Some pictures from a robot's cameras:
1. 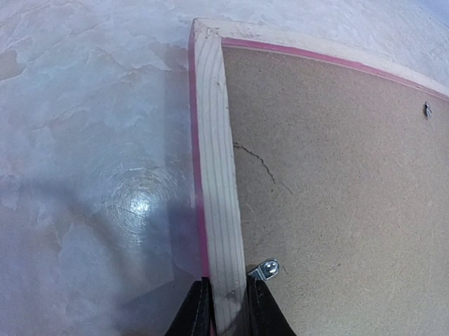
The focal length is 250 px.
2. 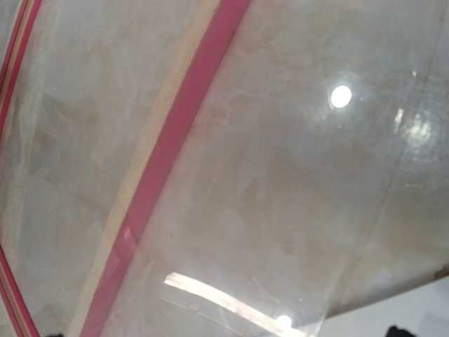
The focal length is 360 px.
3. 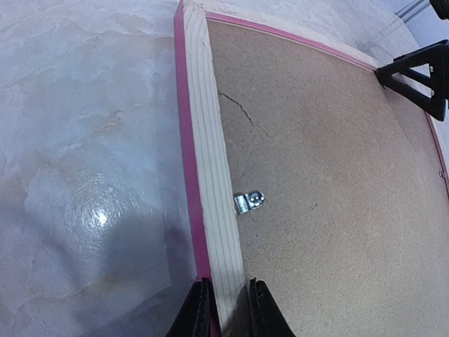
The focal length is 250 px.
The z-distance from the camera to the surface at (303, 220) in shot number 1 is 0.12 metres.
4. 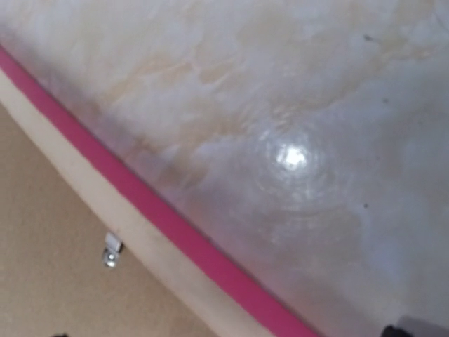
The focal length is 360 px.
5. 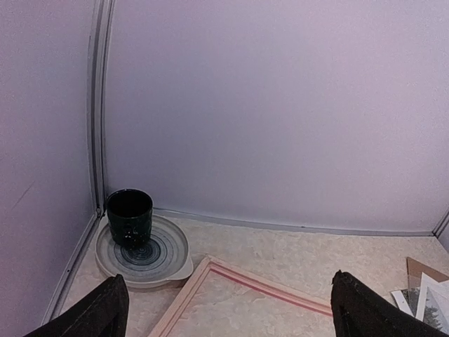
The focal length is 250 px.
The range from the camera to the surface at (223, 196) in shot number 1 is 0.10 metres.
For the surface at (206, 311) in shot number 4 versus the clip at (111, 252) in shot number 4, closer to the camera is the surface at (206, 311) in shot number 4.
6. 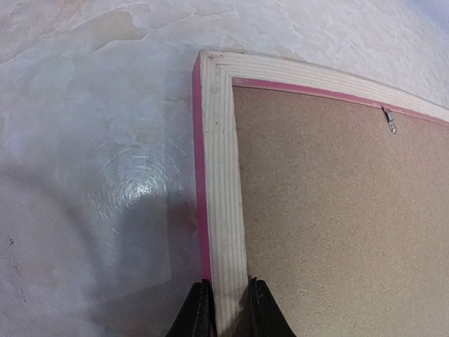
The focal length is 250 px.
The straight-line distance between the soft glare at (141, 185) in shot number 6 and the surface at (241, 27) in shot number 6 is 0.11 metres.
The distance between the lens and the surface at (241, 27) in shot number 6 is 0.14 metres.
